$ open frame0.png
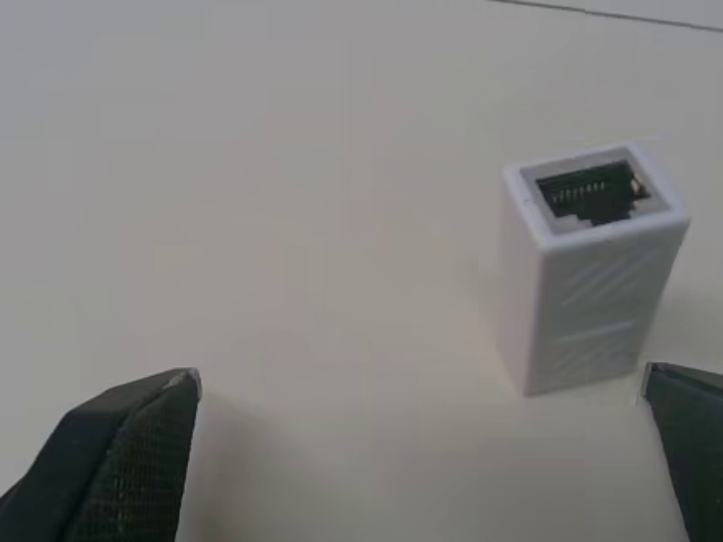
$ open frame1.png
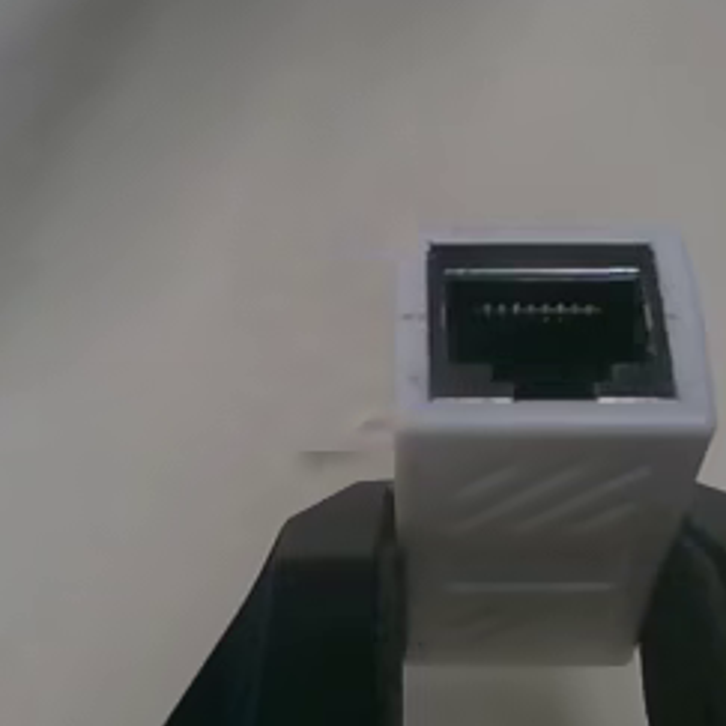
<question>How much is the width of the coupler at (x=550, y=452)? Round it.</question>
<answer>0.02 meters.</answer>
